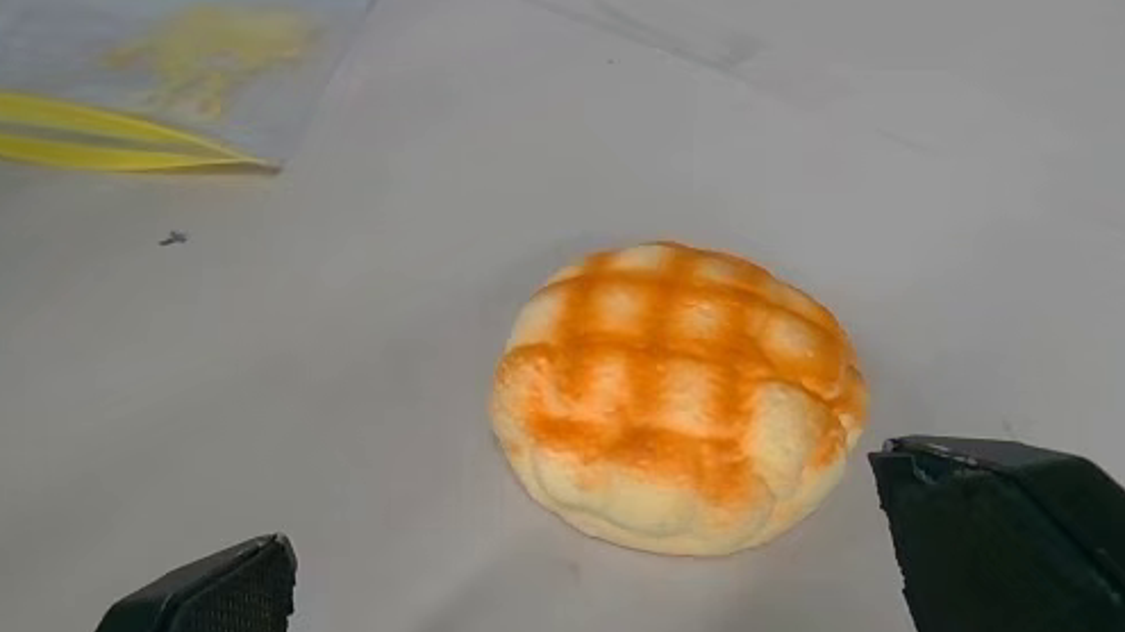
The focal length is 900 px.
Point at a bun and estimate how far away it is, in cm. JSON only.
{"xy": [676, 392], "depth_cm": 20.4}
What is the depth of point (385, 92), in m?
0.334
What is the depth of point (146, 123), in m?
0.309
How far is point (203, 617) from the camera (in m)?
0.079
